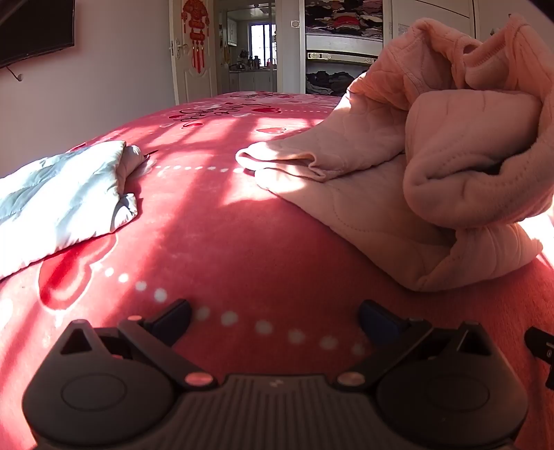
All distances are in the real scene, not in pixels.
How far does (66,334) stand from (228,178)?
204 mm

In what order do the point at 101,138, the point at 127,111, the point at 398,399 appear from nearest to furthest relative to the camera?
the point at 398,399
the point at 101,138
the point at 127,111

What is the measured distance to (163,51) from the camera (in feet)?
5.217

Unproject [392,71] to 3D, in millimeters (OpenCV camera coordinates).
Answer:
(117, -172, 196)

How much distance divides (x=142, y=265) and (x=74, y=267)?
2.34 inches

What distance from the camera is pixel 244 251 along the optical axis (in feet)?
0.524

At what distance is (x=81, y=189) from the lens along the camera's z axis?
0.547 feet

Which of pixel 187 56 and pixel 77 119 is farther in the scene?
pixel 187 56

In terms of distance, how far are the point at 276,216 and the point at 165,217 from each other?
0.088 meters

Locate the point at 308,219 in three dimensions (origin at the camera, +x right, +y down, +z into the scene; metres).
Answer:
(0.024, -0.017, 0.185)

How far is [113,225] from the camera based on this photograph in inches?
6.74

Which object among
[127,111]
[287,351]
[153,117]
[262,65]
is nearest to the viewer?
[287,351]

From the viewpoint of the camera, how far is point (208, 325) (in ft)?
0.387

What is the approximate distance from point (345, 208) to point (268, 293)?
0.268 ft

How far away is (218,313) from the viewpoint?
4.87 inches

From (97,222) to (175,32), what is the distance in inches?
94.65

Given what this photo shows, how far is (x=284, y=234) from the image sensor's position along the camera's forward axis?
173 mm

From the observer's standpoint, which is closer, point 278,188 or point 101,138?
point 278,188

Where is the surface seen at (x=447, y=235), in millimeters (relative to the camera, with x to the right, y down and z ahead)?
(115, -5, 145)

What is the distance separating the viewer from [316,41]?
5.398ft

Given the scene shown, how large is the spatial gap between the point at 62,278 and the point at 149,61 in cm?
217.4

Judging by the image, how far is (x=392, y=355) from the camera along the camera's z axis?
0.069 m

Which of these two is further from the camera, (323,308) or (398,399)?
(323,308)
